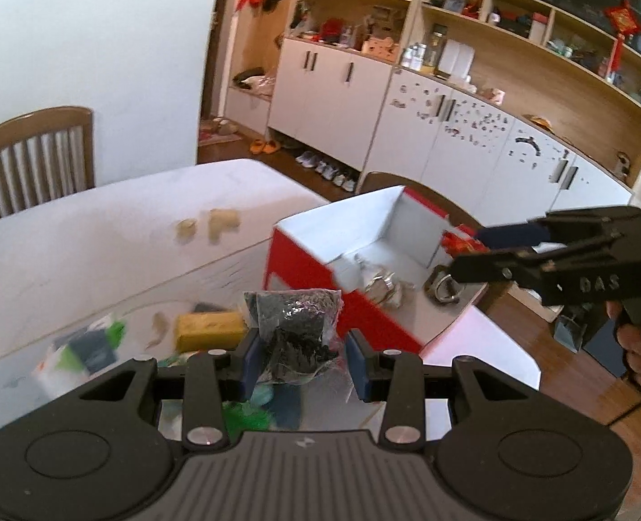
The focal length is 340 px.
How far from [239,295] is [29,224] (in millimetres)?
394

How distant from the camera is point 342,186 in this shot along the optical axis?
2.44m

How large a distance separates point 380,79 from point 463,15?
28.59 inches

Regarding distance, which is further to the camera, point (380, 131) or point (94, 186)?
point (380, 131)

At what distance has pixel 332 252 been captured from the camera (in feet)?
1.66

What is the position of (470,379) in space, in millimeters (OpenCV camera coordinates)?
(41, 32, 81)

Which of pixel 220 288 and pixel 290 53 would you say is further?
pixel 290 53

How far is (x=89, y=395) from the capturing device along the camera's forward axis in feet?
0.22

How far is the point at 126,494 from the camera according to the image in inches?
1.51

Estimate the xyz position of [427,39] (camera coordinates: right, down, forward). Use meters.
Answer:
(0.739, -1.482, 1.844)

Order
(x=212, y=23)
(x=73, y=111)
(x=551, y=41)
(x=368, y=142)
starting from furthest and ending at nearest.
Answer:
(x=212, y=23) → (x=368, y=142) → (x=551, y=41) → (x=73, y=111)

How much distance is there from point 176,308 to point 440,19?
235.7 centimetres

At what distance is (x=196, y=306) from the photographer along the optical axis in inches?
15.42

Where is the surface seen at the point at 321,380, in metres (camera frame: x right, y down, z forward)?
(0.002, 0.132, 0.357)

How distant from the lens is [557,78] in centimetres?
146.8

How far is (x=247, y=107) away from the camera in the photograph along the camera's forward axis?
2778 millimetres

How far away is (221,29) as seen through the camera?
97.50 inches

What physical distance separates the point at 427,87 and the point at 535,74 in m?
0.75

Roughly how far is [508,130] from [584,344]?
4.749 ft

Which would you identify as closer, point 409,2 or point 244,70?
point 409,2

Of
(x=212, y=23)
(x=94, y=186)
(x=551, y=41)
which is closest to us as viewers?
(x=94, y=186)

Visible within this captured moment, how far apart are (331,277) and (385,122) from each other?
198.8 cm

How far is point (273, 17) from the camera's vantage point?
2.49m
